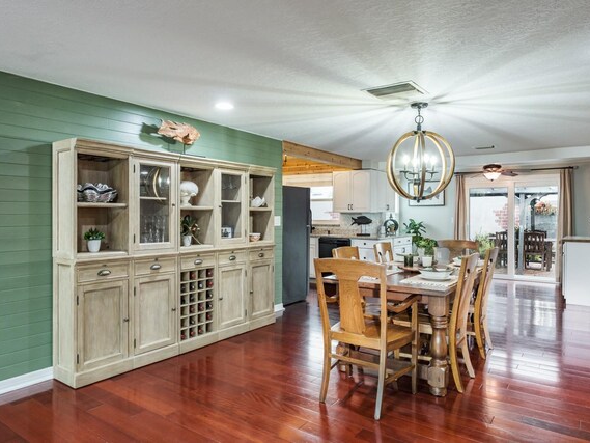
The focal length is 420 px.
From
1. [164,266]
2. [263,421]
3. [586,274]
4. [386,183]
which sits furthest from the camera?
[386,183]

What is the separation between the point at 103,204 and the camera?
3.46 meters

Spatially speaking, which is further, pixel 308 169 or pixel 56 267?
pixel 308 169

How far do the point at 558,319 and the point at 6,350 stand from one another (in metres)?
6.01

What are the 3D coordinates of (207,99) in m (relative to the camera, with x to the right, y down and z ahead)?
(-0.79, -1.12, 3.86)

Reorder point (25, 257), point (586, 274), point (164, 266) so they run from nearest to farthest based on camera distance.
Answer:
point (25, 257)
point (164, 266)
point (586, 274)

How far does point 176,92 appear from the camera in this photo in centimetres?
369

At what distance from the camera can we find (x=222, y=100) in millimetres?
3897

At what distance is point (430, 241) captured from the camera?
4.19 m

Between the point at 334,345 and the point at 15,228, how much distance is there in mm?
3005

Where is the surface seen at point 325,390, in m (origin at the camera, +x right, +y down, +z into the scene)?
(0.22, 1.21, 3.03)

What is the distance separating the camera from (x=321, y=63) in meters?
2.96

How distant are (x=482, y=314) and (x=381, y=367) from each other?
1674mm

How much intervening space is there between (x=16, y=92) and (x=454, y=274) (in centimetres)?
390

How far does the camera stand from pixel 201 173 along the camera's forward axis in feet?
14.7

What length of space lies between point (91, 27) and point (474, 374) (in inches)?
147

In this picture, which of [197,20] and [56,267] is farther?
[56,267]

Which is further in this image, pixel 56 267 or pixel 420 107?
pixel 420 107

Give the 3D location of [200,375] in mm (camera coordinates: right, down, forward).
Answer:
(-793, 1290, 3560)

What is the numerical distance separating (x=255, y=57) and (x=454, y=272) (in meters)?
2.59

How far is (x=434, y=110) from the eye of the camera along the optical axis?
4.26m

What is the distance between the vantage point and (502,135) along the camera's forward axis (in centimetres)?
554

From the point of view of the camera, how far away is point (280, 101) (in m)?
3.91
